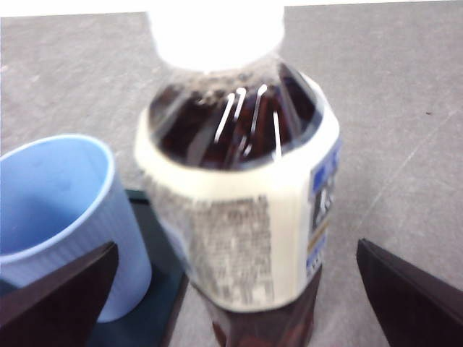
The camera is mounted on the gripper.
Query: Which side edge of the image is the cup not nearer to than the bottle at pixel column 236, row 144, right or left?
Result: Right.
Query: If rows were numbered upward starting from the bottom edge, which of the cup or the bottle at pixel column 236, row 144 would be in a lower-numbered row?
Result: The cup.
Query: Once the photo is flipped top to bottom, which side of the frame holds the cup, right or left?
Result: Left.
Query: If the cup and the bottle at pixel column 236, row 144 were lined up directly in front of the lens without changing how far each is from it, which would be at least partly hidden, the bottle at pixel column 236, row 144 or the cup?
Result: The cup.
